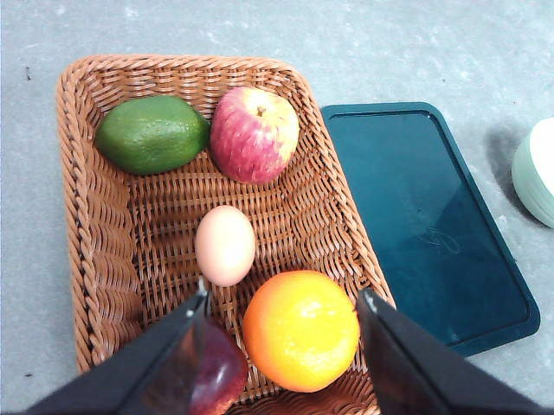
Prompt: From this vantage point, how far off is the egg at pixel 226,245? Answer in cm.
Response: 27.6

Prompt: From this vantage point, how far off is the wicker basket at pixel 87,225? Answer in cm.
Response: 24.3

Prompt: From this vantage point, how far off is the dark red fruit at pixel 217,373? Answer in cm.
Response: 22.4

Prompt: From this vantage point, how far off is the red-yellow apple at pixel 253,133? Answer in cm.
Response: 29.3

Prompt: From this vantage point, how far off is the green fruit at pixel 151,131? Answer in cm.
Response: 28.6

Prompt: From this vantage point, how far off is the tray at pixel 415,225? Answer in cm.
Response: 39.3

